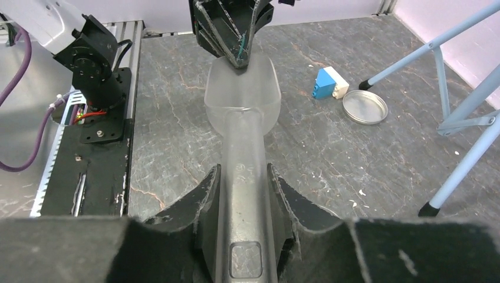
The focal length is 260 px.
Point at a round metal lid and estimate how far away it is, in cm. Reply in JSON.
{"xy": [365, 107], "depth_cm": 49.6}
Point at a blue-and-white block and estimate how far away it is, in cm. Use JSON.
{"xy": [329, 82], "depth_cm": 49.7}
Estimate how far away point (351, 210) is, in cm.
37.4
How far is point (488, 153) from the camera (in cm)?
44.1
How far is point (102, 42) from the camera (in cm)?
39.6
